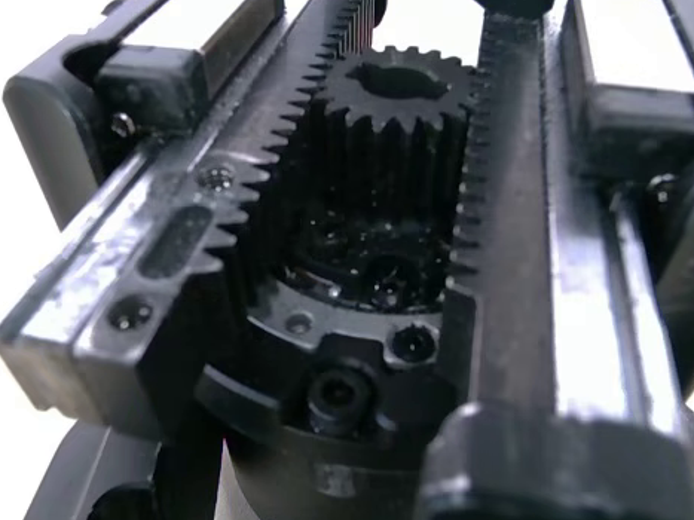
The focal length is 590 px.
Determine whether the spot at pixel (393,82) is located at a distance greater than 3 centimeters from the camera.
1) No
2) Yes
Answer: 2
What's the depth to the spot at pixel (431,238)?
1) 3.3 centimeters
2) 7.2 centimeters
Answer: 2
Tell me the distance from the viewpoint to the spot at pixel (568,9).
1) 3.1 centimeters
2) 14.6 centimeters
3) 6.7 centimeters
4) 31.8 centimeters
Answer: 3
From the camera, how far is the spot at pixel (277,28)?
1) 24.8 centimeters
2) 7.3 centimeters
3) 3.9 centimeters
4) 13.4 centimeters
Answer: 2
